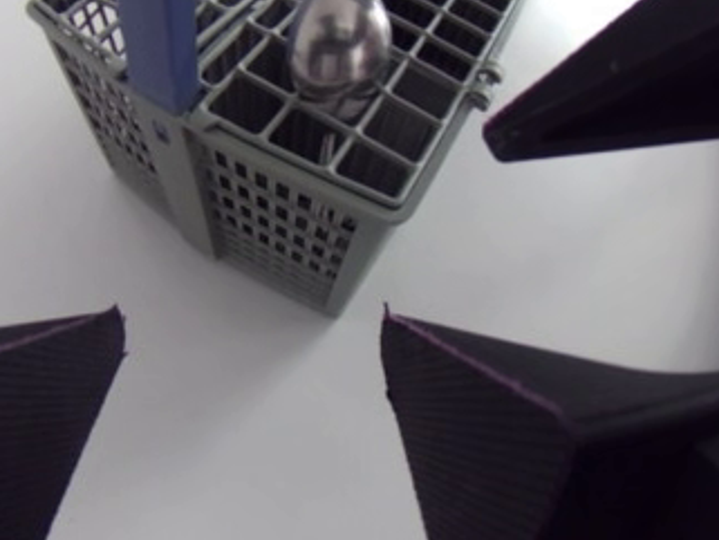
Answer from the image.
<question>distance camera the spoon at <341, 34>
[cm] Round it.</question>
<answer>11 cm</answer>
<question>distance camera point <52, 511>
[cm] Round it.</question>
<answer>7 cm</answer>
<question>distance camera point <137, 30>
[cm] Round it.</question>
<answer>10 cm</answer>
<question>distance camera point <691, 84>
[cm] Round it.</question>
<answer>7 cm</answer>
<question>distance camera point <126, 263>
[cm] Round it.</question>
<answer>23 cm</answer>
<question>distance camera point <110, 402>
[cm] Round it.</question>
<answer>20 cm</answer>
